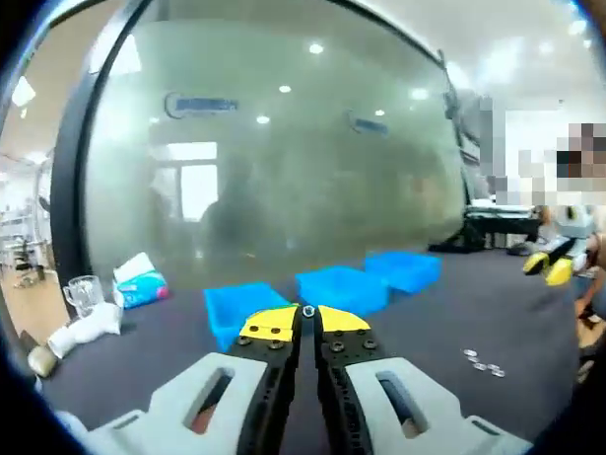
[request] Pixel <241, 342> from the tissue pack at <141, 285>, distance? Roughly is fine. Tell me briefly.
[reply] They're about 45 cm apart.
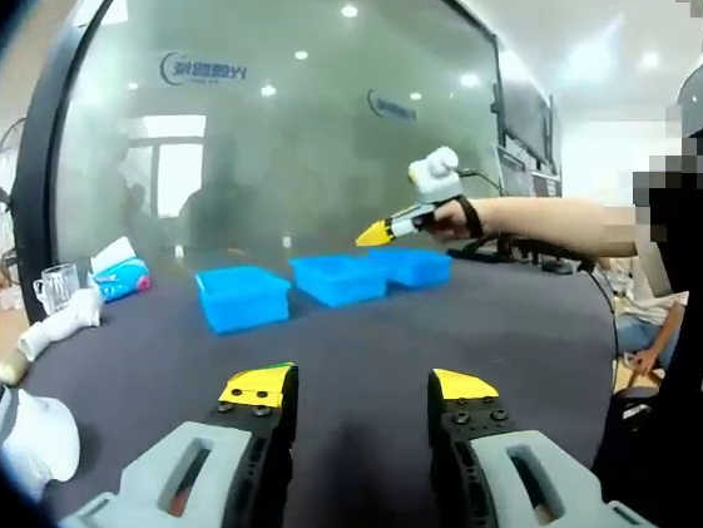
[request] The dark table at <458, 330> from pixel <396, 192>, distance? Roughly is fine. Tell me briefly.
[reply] They're about 66 cm apart.
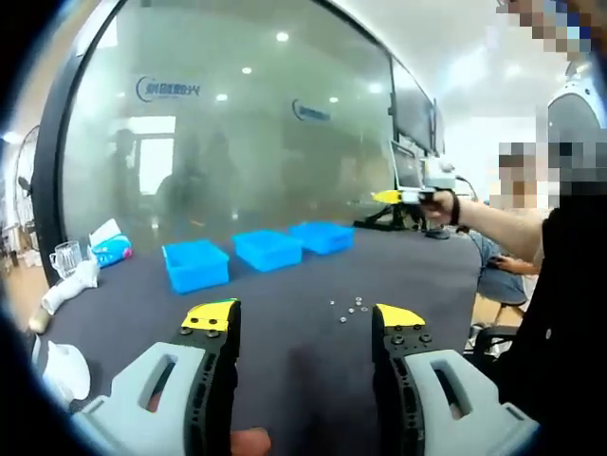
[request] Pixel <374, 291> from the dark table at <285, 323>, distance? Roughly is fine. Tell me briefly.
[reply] They're about 17 cm apart.
